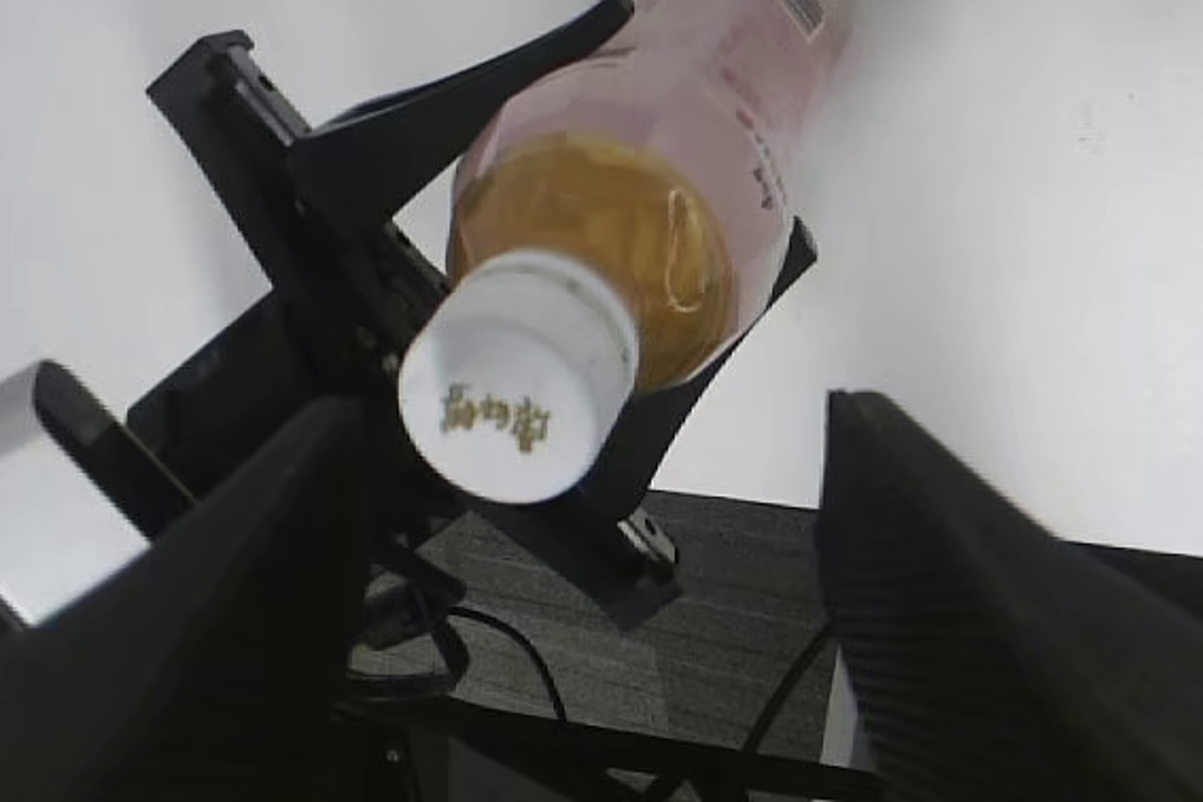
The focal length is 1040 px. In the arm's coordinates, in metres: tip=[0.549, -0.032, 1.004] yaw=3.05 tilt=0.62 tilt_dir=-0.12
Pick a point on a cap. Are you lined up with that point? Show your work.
Cap: pixel (518, 378)
Spot straight below the gripper: (1056, 79)
Error right in the picture ≈ -0.016 m
Error up in the picture ≈ 0.005 m, after correcting for the viewing angle (in raw pixels, the point is below the landing spot)
Picture right, in the arm's axes = (cos(yaw), sin(yaw)) = (cos(3.05), sin(3.05)) = (-0.996, 0.091)
Picture up, in the arm's axes = (-sin(yaw), cos(yaw)) = (-0.091, -0.996)
Move = error right * picture right + error up * picture up = -0.016 * (-0.996, 0.091) + 0.005 * (-0.091, -0.996) = (0.015, -0.006) m
Target = tip + move = (0.549, -0.032) + (0.015, -0.006) = (0.564, -0.038) m
Length of the move = sqrt(0.015^2 + (-0.006)^2) = 0.016 m
Lined up (within 0.02 m)? 0.016 < 0.02, so yes
